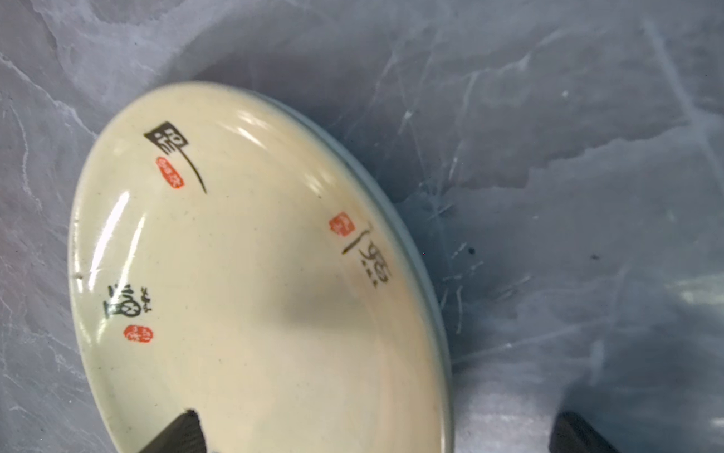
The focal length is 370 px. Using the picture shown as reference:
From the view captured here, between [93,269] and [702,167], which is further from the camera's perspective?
[93,269]

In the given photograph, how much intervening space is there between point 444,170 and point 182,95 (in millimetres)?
74

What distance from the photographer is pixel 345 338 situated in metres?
0.111

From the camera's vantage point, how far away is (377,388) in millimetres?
109

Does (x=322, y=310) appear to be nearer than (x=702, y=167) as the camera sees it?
No

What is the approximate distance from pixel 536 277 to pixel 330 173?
2.22 inches

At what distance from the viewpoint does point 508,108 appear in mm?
87

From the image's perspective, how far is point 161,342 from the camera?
15.5cm

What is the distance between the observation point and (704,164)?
72 millimetres

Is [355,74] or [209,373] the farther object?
[209,373]

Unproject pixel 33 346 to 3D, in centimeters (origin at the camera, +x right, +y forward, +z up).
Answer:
(-19.2, 23.3, -6.6)

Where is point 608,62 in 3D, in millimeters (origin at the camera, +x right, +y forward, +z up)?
(53, 76, 33)

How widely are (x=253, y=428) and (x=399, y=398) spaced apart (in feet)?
0.213

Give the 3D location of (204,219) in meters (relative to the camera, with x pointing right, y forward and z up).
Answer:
(-0.052, 0.129, 0.002)

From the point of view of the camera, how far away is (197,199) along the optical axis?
12.9 centimetres

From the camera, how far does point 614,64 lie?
76mm

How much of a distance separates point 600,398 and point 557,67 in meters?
0.075

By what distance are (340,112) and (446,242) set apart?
0.046m

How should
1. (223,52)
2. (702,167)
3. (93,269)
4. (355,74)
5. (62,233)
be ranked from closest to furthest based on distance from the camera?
(702,167) → (355,74) → (223,52) → (93,269) → (62,233)

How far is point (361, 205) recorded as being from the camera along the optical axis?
8.4cm

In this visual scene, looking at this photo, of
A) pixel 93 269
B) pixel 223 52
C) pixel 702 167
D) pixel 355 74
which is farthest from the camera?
pixel 93 269

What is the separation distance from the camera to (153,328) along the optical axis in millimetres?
155

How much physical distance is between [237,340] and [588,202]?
116mm
